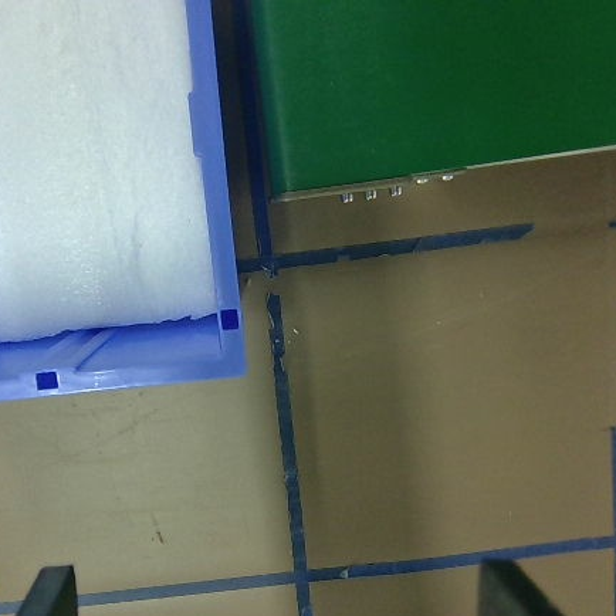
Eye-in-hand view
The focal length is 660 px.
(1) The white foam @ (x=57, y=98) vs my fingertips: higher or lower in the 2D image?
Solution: higher
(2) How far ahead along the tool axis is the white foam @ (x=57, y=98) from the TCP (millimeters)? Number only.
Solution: 254
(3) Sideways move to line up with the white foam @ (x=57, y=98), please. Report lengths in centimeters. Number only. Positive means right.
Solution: -11.2
